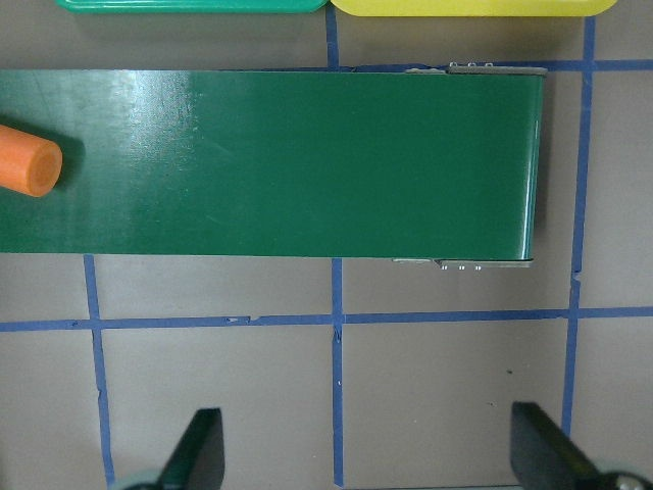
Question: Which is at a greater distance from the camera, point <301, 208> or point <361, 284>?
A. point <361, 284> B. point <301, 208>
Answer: A

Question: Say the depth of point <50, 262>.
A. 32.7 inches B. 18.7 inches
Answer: B

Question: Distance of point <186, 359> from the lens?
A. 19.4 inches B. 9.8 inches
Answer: A

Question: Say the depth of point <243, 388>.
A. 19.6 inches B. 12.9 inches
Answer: A

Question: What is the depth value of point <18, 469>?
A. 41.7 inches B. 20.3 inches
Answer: B

